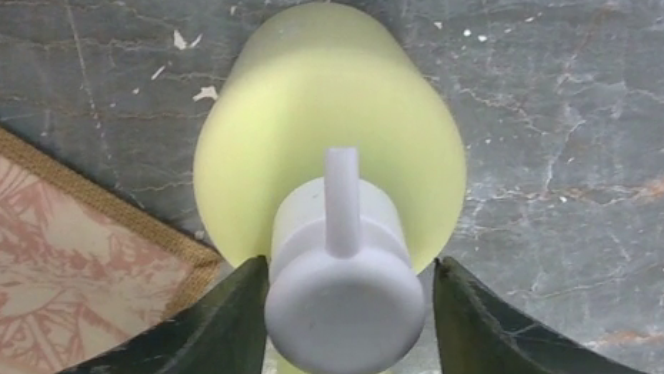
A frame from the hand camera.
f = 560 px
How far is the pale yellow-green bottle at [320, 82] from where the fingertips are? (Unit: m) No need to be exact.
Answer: 0.05 metres.
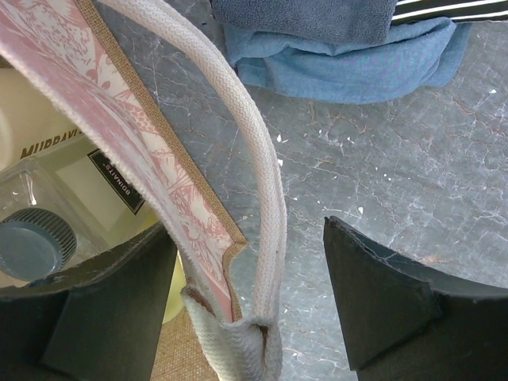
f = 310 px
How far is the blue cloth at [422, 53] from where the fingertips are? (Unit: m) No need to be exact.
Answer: 0.21 metres.
